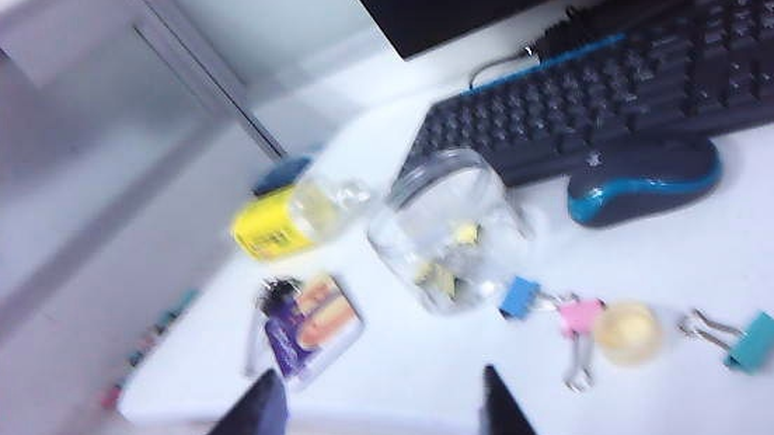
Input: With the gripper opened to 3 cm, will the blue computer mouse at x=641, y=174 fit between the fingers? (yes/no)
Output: No
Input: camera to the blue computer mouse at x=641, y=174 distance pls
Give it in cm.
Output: 38.1 cm
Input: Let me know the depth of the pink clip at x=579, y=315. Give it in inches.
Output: 13.8 in
